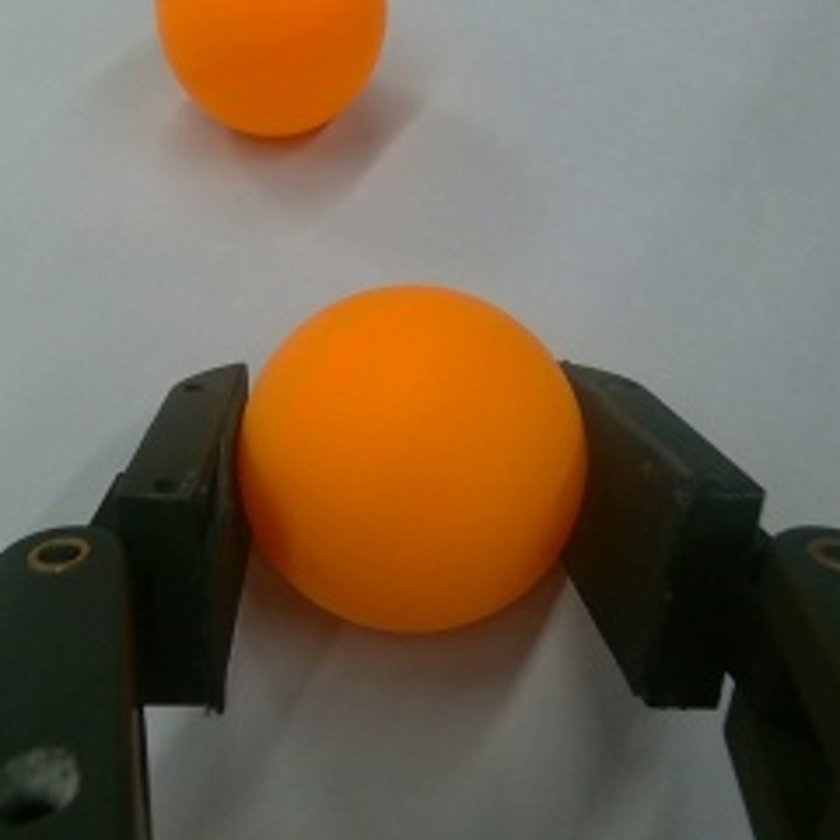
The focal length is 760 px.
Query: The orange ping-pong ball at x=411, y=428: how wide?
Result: Approximately 39mm
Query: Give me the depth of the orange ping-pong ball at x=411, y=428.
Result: Approximately 77mm
